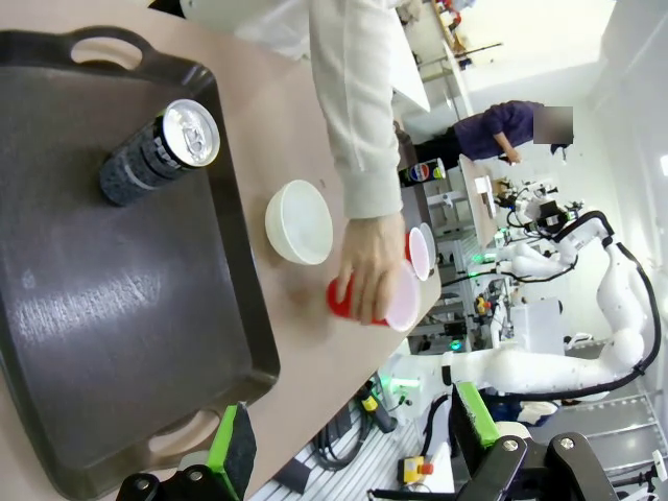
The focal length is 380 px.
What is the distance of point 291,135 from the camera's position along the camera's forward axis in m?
0.572

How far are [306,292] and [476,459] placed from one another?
452 mm

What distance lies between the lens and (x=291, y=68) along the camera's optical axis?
0.602m

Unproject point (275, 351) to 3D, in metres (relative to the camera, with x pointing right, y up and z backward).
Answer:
(-0.066, -0.107, -0.417)

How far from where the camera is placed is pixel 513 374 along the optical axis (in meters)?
0.927

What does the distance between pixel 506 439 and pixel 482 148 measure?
8.376 ft

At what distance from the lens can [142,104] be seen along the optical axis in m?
0.333

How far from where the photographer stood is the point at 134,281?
12.02 inches

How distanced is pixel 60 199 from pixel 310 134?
44.5 cm

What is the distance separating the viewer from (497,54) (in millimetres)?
3144

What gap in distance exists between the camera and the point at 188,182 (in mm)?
379

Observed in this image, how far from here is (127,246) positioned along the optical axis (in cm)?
30.5

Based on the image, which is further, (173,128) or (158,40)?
(158,40)

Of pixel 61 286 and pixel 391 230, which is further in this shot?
pixel 391 230

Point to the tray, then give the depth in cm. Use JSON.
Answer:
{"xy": [95, 314], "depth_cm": 26.6}

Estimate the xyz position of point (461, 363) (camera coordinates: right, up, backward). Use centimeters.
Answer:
(37.1, -31.0, -102.4)

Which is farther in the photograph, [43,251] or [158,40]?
[158,40]

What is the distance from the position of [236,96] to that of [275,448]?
0.456m
